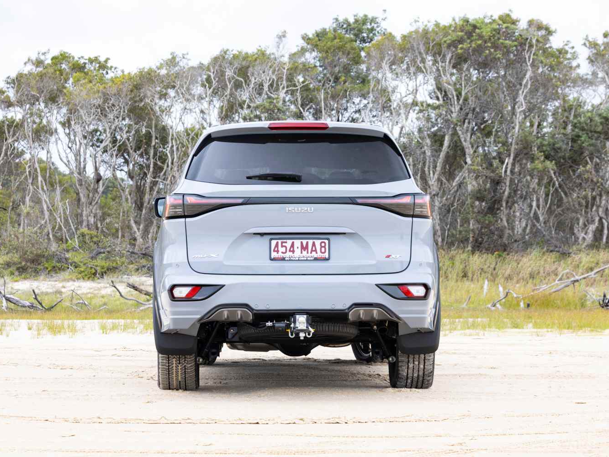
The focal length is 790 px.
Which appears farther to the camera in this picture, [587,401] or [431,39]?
[431,39]

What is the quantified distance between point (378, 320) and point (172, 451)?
1.69 m

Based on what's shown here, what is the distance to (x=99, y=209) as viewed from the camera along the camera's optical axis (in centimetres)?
4185

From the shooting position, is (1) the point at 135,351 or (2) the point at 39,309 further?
(2) the point at 39,309

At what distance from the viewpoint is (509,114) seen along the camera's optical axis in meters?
30.2

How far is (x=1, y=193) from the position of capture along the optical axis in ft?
155

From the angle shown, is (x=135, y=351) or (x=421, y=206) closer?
(x=421, y=206)

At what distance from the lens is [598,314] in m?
12.6

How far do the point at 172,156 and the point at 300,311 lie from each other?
38.0 meters

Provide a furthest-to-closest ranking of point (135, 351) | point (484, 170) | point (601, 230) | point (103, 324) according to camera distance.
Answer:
point (601, 230) > point (484, 170) > point (103, 324) > point (135, 351)

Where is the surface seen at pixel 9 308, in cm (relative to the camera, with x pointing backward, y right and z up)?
(-1405, -526, -142)

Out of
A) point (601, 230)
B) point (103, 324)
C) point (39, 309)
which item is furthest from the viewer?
point (601, 230)

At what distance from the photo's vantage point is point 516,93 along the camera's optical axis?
1199 inches

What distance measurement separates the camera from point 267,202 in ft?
15.3

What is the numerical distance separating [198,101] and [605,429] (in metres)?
35.1

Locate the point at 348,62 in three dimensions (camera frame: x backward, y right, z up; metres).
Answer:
(-38.11, 2.13, 8.03)

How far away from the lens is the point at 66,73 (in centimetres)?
4070

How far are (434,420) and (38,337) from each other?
6.39m

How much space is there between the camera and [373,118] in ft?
119

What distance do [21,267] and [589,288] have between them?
16.4 meters

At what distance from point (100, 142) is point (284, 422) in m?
39.2

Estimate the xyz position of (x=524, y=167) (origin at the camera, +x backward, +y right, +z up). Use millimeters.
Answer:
(-29856, 8377, 2303)

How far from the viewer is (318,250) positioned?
4593 millimetres
